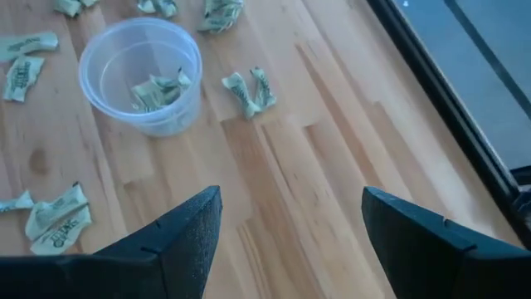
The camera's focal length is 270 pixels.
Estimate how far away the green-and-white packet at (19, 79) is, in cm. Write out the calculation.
Actual size: about 5.7 cm
Edges: (11, 100), (30, 57)
Size in the image = sqrt((30 - 11)^2 + (100 - 57)^2) = 47 px
Distance = focal length * actual size / size in the image = 270 * 5.7 / 47 = 32.7 cm
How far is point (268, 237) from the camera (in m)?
0.293
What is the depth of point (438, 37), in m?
1.522
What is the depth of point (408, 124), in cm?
35.2
